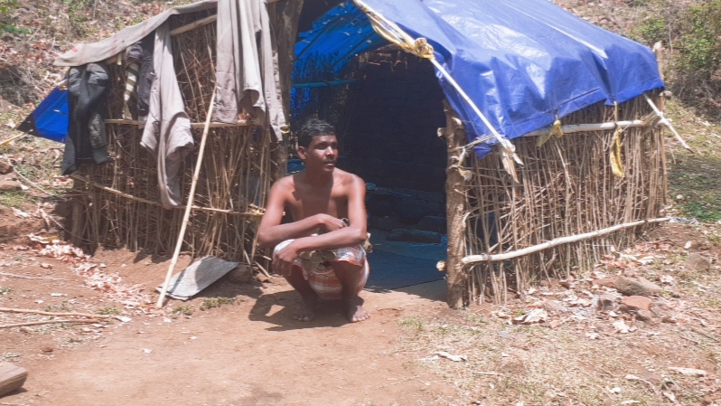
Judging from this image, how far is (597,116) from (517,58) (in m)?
1.08

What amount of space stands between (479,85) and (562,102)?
0.80m

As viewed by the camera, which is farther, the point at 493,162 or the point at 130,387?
the point at 493,162

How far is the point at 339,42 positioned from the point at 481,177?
3.22 meters

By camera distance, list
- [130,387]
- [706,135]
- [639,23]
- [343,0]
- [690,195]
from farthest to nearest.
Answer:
[639,23] → [706,135] → [690,195] → [343,0] → [130,387]

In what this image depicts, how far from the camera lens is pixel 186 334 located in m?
5.17

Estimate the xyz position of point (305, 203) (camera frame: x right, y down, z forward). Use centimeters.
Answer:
(-35, 0, 531)

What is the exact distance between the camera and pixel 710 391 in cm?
439

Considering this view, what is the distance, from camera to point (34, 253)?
22.7ft

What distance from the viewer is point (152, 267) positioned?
645cm

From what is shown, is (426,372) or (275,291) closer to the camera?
(426,372)

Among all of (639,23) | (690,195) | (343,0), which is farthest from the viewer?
(639,23)

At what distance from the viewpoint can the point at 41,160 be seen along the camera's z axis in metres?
8.32

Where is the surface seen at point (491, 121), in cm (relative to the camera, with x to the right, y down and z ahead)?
(83, -51, 525)

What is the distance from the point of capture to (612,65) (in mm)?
6606

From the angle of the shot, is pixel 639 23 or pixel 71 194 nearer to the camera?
pixel 71 194

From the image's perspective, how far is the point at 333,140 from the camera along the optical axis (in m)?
5.21

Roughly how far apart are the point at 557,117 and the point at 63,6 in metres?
7.97

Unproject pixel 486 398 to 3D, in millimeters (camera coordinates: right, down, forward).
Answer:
(621, 962, 4158)

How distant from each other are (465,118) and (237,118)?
1583 mm

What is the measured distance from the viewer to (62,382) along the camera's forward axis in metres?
4.23

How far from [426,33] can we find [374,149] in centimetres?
435

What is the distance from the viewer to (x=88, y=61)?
6.57 metres
